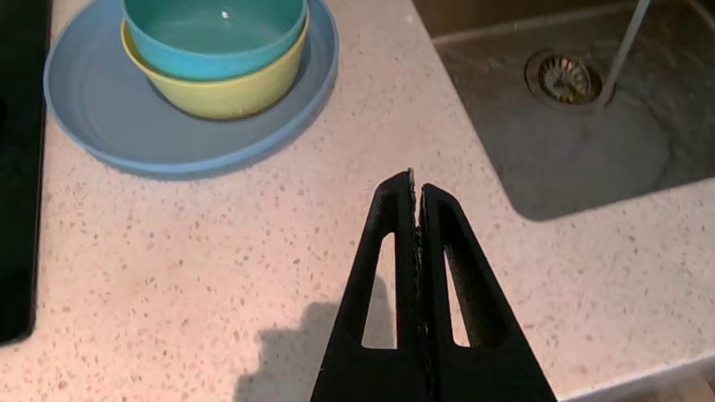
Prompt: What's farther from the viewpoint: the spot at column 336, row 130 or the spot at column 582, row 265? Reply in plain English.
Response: The spot at column 336, row 130 is further away.

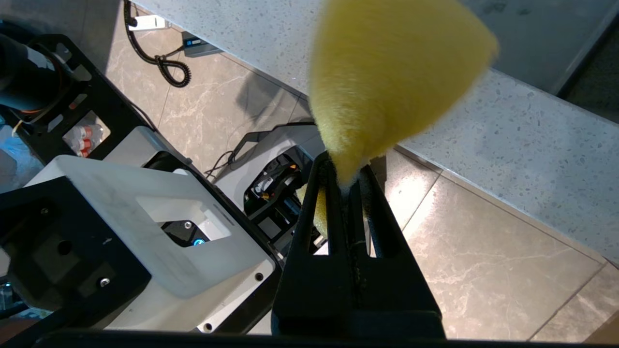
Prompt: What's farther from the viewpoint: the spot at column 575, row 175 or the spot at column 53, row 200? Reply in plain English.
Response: The spot at column 575, row 175 is further away.

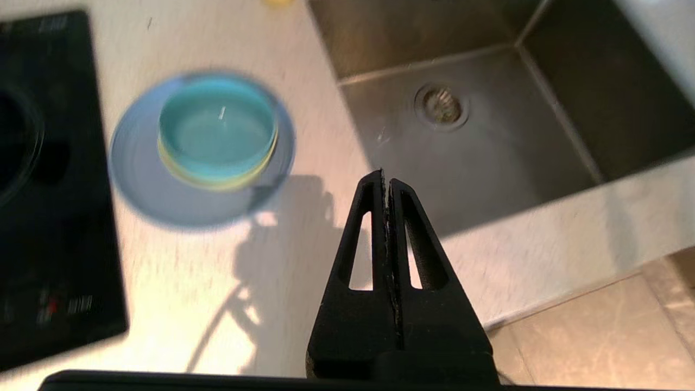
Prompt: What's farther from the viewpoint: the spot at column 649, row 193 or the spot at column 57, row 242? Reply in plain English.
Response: The spot at column 649, row 193 is further away.

